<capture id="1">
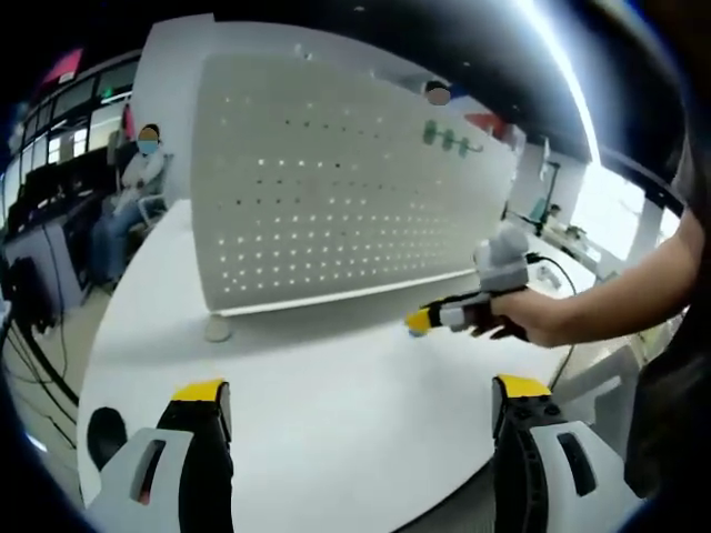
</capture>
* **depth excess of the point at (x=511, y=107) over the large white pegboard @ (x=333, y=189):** 93.3 inches
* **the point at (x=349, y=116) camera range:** 10.4 inches
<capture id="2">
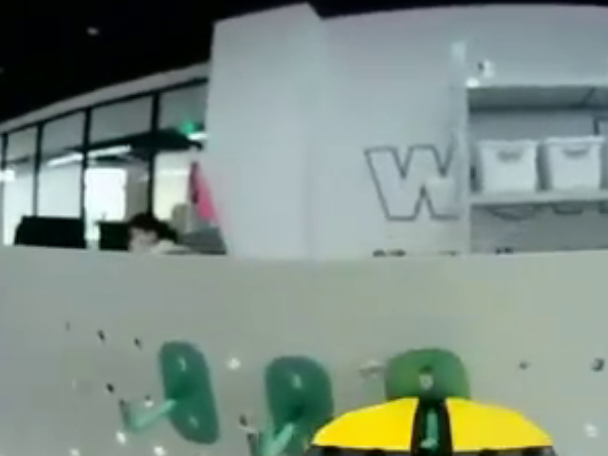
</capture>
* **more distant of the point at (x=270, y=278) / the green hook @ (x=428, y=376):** the point at (x=270, y=278)
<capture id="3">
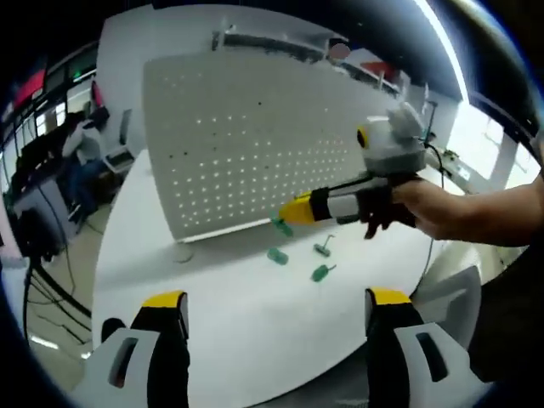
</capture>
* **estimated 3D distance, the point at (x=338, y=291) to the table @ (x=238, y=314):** 7.8 inches
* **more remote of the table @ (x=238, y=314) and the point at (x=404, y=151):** the table @ (x=238, y=314)
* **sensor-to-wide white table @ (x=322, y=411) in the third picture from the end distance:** 9.3 inches
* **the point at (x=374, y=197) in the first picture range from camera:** 14.0 inches
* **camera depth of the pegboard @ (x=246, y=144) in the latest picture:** 12.3 inches
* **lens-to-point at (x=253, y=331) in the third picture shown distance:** 9.6 inches
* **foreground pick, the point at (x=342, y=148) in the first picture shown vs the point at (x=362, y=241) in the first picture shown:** the point at (x=342, y=148) in the first picture shown
